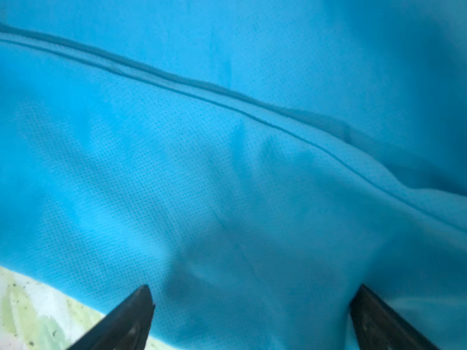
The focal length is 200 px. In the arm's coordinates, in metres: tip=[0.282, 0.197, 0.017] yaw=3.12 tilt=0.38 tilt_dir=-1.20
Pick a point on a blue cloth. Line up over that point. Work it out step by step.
Blue cloth: pixel (325, 155)
Where the gripper would land: (252, 292)
Offset right in the image ≈ 0.031 m
Offset up in the image ≈ 0.061 m
Image right, in the arm's axes = (cos(yaw), sin(yaw)) = (cos(3.12), sin(3.12)) = (-1.000, 0.022)
Image up, in the arm's axes = (-sin(yaw), cos(yaw)) = (-0.022, -1.000)
Move = offset right × image right + offset up × image up = 0.031 × (-1.000, 0.022) + 0.061 × (-0.022, -1.000) = (-0.032, -0.060) m
Target = tip + move = (0.282, 0.197) + (-0.032, -0.060) = (0.250, 0.137) m
Length of the move = √((-0.032)² + (-0.060)²) = 0.068 m
Already lined up (within 0.02 m)? 0.068 ≥ 0.02, so no
